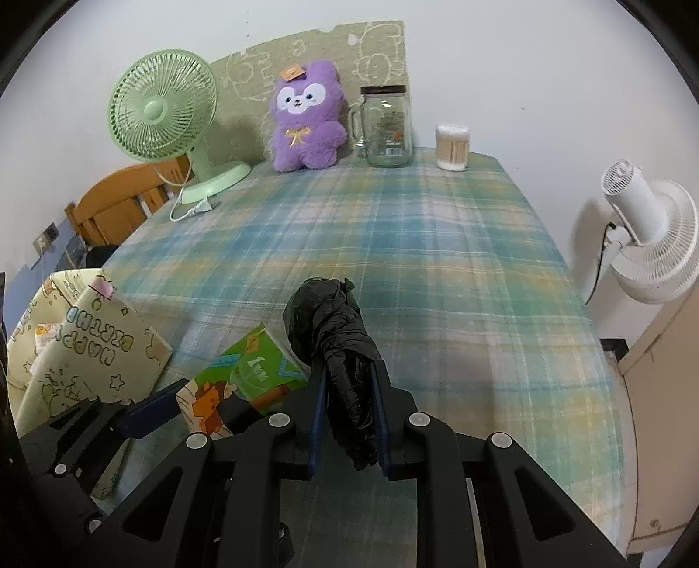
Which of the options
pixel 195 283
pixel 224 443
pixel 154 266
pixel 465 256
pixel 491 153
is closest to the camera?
pixel 224 443

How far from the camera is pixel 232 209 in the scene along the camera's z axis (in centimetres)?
37.1

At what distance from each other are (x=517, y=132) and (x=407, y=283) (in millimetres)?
455

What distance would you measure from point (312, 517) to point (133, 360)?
0.161 metres

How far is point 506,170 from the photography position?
43.8 cm

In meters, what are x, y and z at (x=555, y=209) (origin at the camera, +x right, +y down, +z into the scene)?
(0.482, -0.210, 0.459)

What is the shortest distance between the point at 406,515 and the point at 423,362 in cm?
9.4

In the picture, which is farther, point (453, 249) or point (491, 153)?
point (491, 153)

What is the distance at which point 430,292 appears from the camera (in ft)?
0.661

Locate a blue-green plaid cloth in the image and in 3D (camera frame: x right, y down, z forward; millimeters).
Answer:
(414, 262), at (59, -33, 227)

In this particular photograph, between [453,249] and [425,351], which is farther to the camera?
[453,249]

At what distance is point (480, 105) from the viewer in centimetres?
35.8

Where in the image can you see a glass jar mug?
(389, 127)

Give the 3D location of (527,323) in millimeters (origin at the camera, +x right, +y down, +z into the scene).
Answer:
(134, 17, 168)

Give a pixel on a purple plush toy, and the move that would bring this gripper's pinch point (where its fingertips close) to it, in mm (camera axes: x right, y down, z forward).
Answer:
[306, 118], offset (-69, -339, 241)

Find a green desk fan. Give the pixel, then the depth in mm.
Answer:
(164, 105), 265 mm

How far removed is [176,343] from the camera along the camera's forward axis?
0.660 feet

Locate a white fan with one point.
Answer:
(650, 236)

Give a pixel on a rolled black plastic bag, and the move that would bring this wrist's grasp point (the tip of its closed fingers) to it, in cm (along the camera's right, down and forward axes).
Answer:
[336, 341], offset (-0.6, -1.9, -1.6)

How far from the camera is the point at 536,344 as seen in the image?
155 millimetres

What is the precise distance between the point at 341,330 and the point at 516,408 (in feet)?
0.384

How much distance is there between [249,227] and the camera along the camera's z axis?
31.6 cm

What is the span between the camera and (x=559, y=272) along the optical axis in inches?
7.72
